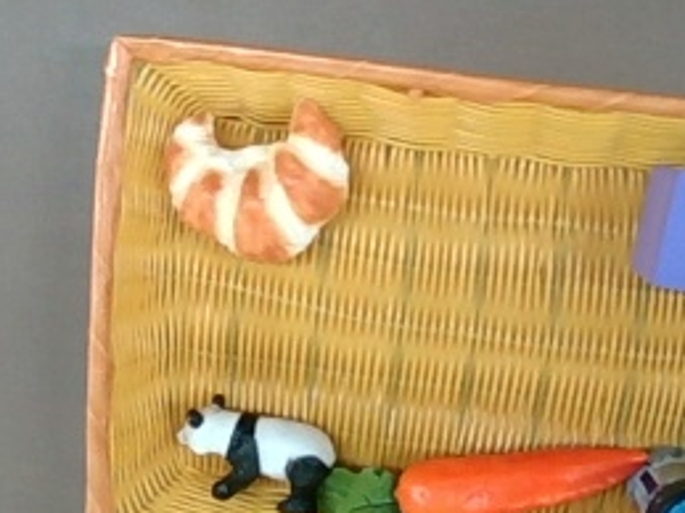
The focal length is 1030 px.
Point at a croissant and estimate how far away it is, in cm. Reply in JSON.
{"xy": [260, 199], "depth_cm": 55.1}
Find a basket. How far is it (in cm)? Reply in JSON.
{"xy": [466, 313], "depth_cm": 59.8}
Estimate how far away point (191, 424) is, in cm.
59.5
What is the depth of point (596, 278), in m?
0.590
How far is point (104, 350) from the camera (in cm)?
55.8
